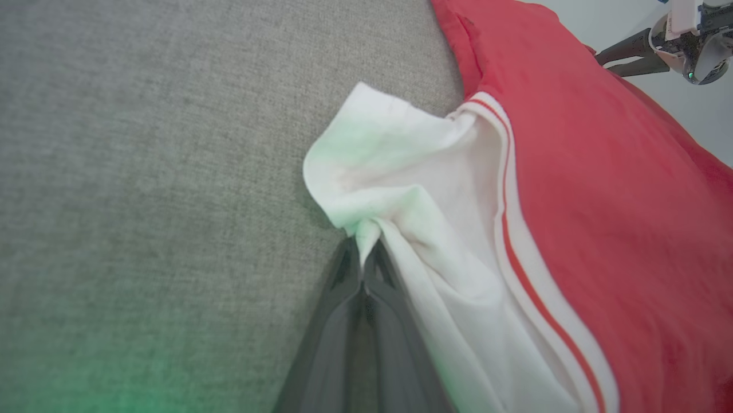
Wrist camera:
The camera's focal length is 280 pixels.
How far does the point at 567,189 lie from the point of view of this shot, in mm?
146 millimetres from the camera.
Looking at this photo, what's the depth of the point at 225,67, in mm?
It's 96 millimetres away.
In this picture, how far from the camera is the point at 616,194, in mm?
It's roughly 156 millimetres from the lens.
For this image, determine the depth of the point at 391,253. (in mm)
Approximately 92 millimetres.
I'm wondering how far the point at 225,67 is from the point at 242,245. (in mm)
approx 63 millimetres
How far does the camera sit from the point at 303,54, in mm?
Estimated at 111 millimetres.
